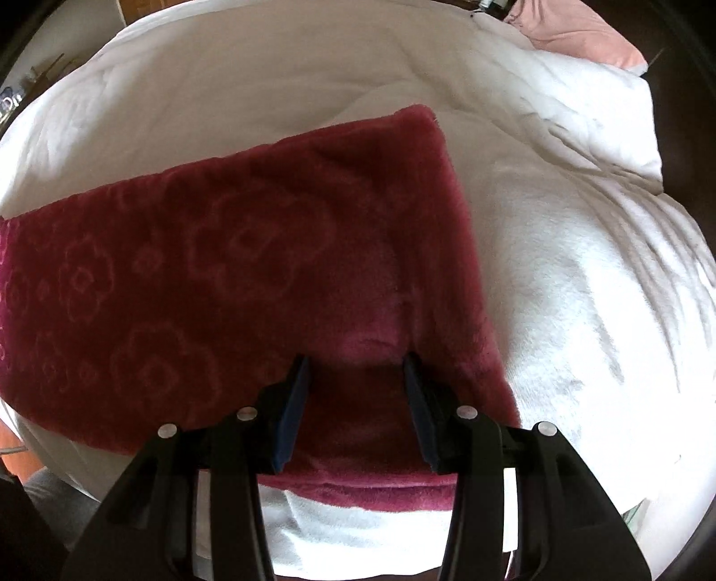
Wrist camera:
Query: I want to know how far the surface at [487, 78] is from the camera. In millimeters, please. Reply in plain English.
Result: In this image, the depth of the surface at [487, 78] is roughly 207 mm.
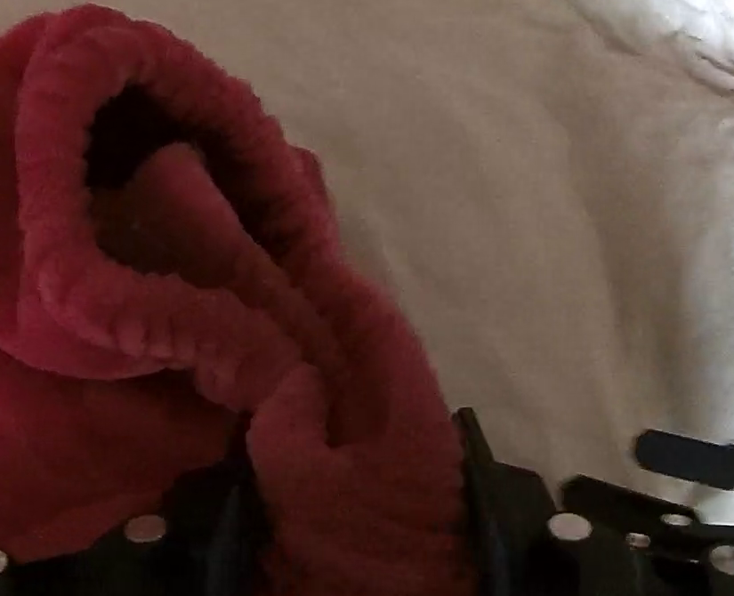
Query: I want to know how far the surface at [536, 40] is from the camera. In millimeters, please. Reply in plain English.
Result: In this image, the depth of the surface at [536, 40] is roughly 348 mm.
